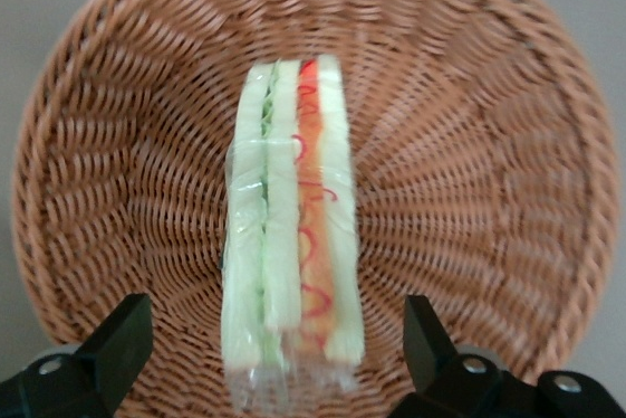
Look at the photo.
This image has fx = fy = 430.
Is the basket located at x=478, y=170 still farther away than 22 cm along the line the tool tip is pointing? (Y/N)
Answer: N
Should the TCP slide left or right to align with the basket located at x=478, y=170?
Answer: right
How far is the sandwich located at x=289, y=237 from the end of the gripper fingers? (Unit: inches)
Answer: around 1.0 in
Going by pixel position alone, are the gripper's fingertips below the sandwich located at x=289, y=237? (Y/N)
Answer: Y
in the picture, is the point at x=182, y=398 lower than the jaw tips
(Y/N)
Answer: Y
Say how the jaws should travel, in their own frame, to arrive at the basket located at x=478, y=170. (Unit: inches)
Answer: 4.2 in right, 1.3 in up and 3.5 in forward
